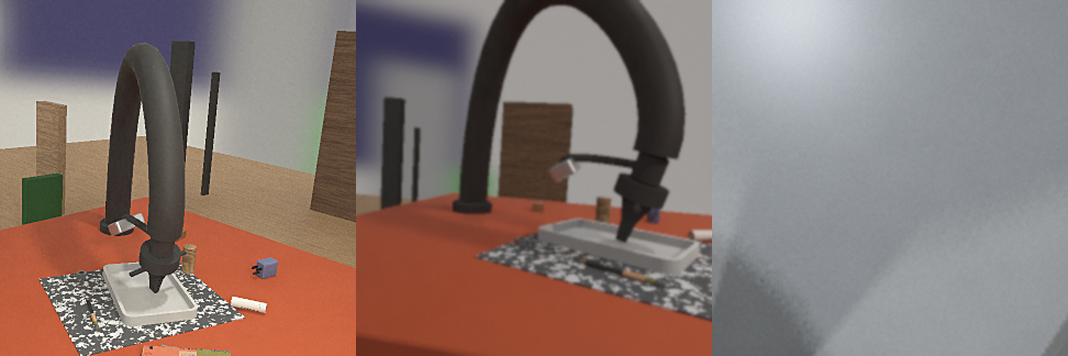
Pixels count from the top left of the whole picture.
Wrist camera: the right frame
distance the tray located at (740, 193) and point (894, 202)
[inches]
about 0.9 inches

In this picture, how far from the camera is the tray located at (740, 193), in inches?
about 4.3 inches

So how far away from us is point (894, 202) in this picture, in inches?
about 4.6 inches

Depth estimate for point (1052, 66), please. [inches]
about 4.4 inches

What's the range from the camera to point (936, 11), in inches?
about 4.1 inches

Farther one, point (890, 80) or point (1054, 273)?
point (1054, 273)

